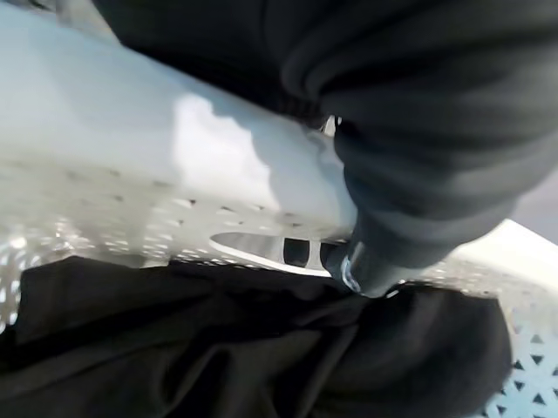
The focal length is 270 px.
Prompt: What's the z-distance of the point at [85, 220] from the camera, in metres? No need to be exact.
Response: 0.11 m

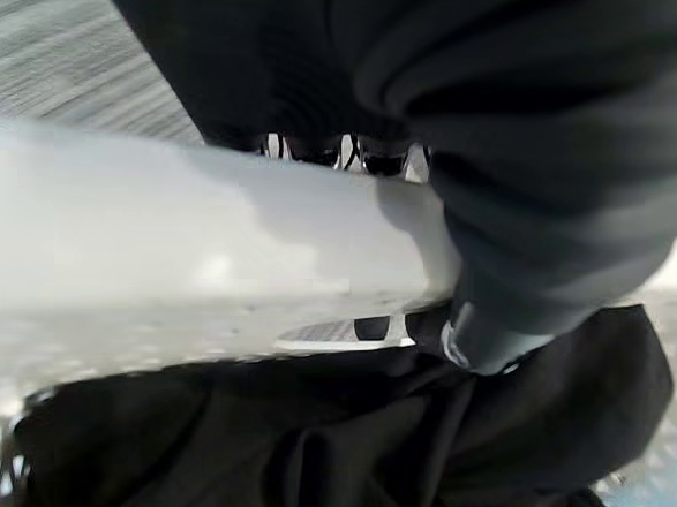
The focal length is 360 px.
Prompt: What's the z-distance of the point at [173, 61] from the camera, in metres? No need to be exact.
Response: 0.07 m

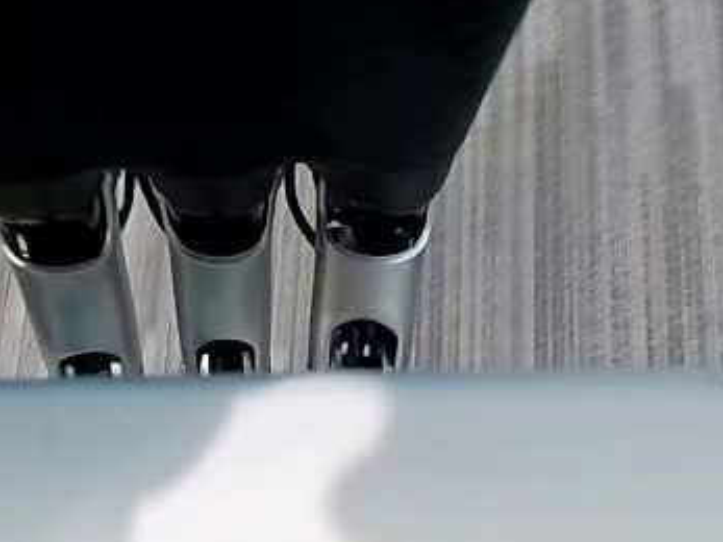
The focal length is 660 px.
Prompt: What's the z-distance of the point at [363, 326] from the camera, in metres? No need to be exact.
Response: 0.14 m

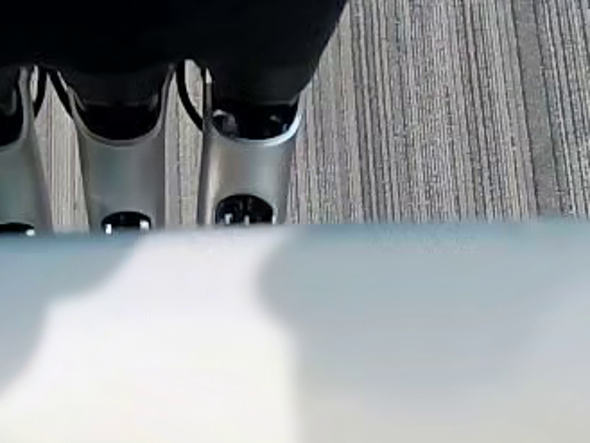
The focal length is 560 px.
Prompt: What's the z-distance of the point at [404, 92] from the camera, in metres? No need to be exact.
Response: 0.71 m

